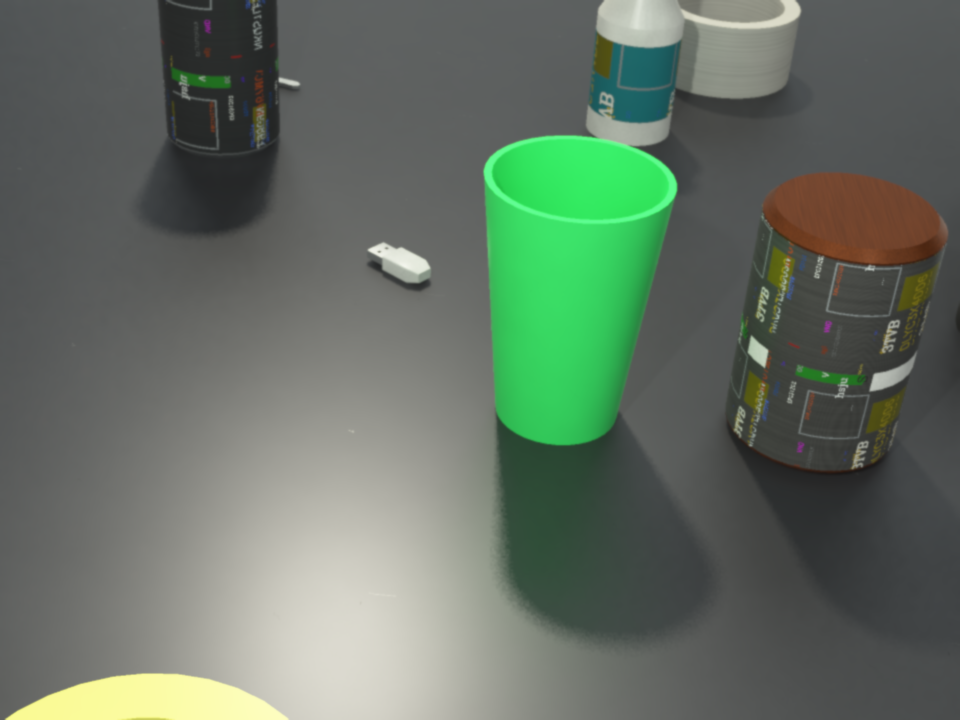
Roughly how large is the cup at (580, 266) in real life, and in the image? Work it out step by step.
Physical size ≈ 13.0 cm
Edges: (580, 137), (580, 442)
Size in pixels = 442 - 137 = 305 px
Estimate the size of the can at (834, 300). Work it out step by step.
Physical size ≈ 12.6 cm
Edges: (793, 468), (866, 176)
Size in pixels = √((866 - 793)² + (468 - 176)²) = 301 px
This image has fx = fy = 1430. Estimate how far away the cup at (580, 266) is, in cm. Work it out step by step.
Depth = focal length · physical size / size in pixels = 1430 · 13.0 / 305 = 61.0 cm
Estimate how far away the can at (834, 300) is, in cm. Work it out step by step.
Depth = focal length · physical size / size in pixels = 1430 · 12.6 / 301 = 59.9 cm
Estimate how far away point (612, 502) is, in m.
0.589
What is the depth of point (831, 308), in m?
0.564
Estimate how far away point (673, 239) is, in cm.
77.8
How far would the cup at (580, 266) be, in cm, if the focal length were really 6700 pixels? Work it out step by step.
Depth = focal length · physical size / size in pixels = 6700 · 13.0 / 305 = 285.6 cm
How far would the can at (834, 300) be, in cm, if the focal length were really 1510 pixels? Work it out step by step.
Depth = focal length · physical size / size in pixels = 1510 · 12.6 / 301 = 63.2 cm
